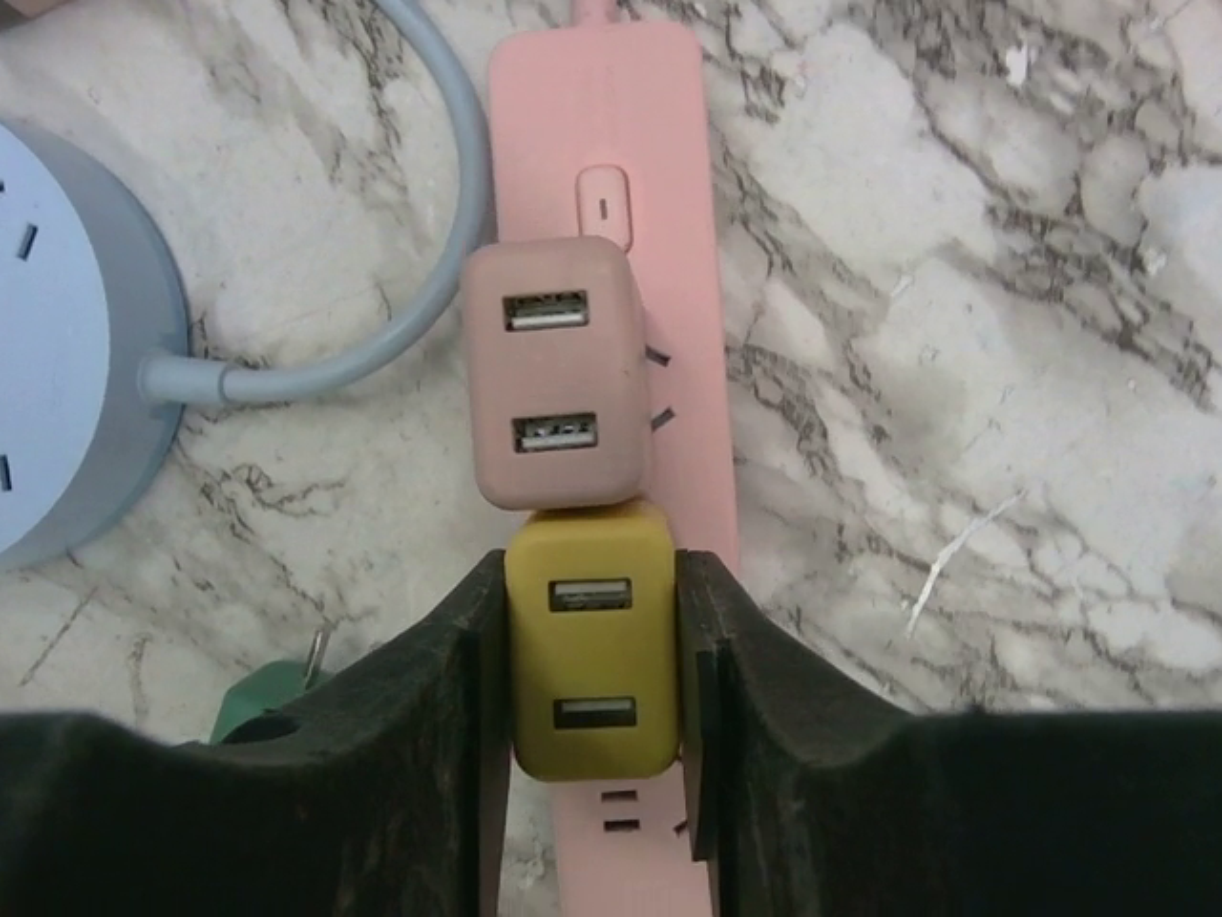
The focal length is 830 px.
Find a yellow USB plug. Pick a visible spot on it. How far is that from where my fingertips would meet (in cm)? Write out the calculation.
Where the fingertips would meet: pixel (601, 566), depth ≈ 14.9 cm
Yellow USB plug: pixel (590, 554), depth ≈ 12.5 cm
Ahead = object depth - fingertip depth = 12.5 - 14.9 = -2.4 cm
Right of the fingertips ≈ -0.1 cm
Down from the fingertips ≈ -0.5 cm
Total distance = sqrt(ahead^2 + right^2 + down^2) = sqrt((-2.4)^2 + (-0.1)^2 + (-0.5)^2) = 2.5 cm
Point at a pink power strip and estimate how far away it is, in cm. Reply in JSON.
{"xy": [596, 106], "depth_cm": 16.5}
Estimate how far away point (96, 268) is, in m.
0.168
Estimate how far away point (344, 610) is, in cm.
20.0
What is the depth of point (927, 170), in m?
0.191
